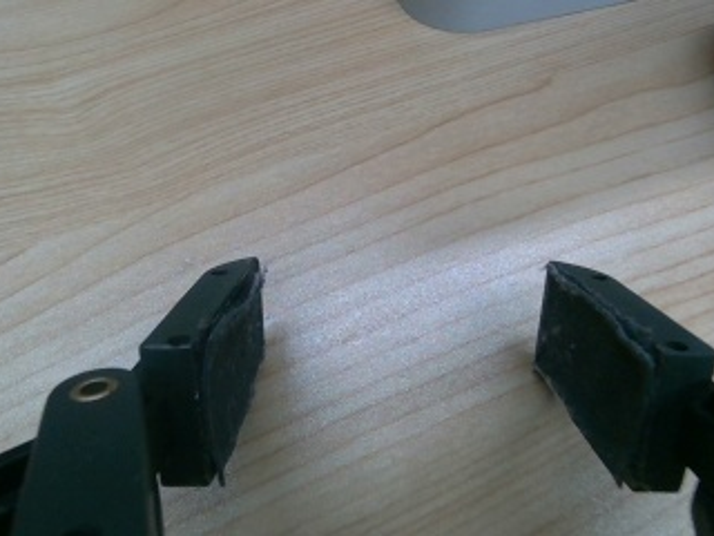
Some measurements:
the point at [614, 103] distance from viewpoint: 14.8 centimetres.
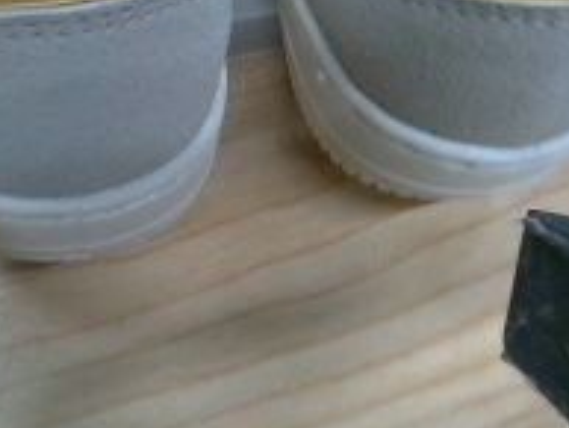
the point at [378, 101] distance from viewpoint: 11.7 centimetres.
